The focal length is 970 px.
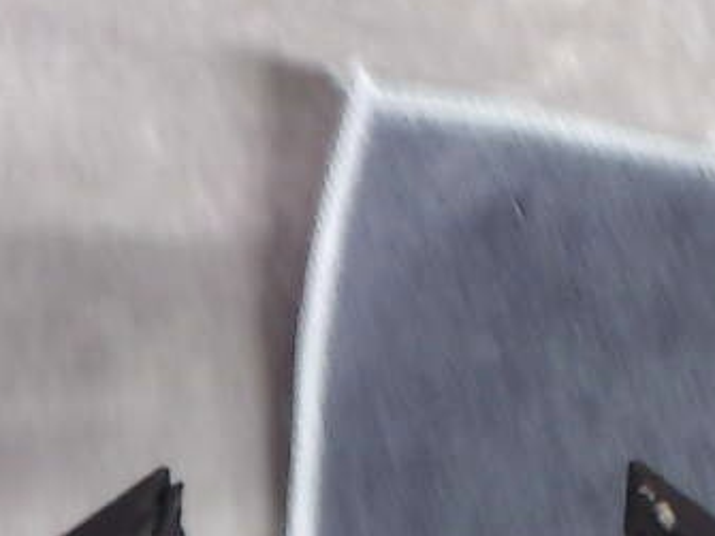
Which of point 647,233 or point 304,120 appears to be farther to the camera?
point 647,233

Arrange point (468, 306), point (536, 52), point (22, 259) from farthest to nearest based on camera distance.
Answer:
point (536, 52)
point (468, 306)
point (22, 259)

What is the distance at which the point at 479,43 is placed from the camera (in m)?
0.246

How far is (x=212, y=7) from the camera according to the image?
21.4cm

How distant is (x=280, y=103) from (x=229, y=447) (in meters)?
0.076

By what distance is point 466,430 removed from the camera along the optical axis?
218 millimetres

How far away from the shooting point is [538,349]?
23.3 centimetres

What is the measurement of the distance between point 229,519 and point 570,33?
0.515 feet

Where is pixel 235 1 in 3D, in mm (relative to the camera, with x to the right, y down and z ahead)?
(-27, -59, 217)

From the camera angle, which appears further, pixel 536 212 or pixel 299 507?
pixel 536 212

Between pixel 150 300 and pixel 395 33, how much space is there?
0.091 metres

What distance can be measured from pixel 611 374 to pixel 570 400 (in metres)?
0.015

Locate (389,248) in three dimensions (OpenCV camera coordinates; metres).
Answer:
(0.007, -0.004, 0.221)

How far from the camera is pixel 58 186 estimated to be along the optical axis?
0.625ft

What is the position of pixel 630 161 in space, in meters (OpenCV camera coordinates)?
(0.074, -0.029, 0.261)

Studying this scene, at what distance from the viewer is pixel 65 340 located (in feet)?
0.607

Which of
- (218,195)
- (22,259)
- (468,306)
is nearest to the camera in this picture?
(22,259)

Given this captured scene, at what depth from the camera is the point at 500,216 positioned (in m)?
0.237

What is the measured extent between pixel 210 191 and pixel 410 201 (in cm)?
4.8

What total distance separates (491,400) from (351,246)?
4.9cm

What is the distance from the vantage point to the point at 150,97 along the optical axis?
0.203 m

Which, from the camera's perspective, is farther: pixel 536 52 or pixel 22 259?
pixel 536 52

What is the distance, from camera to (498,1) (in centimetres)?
25.2
